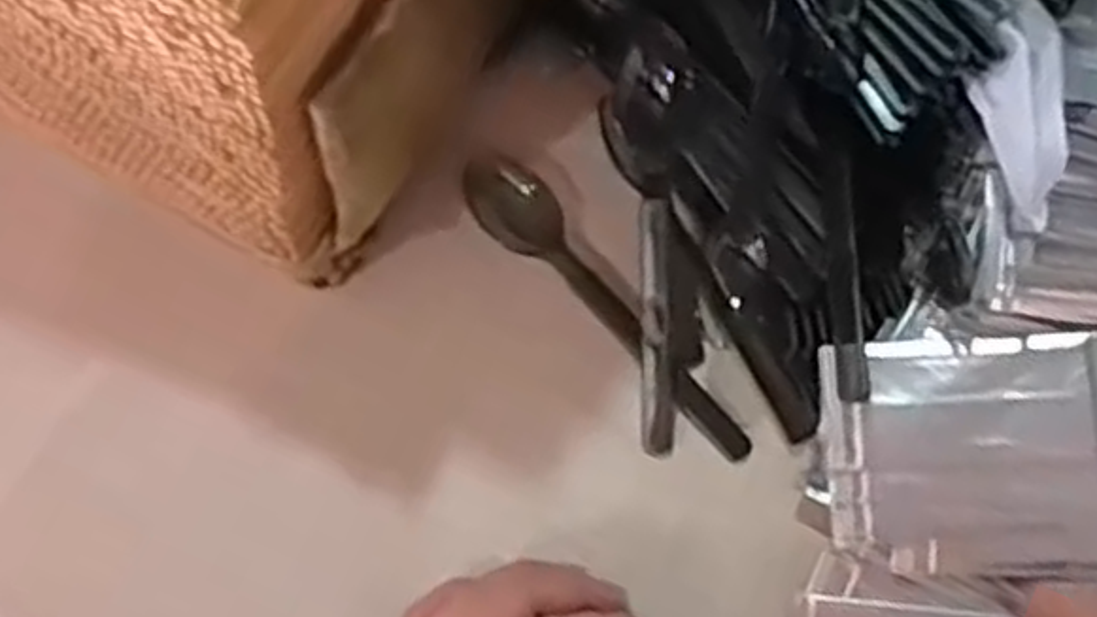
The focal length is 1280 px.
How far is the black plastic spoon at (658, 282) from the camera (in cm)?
51.8
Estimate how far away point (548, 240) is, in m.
0.529
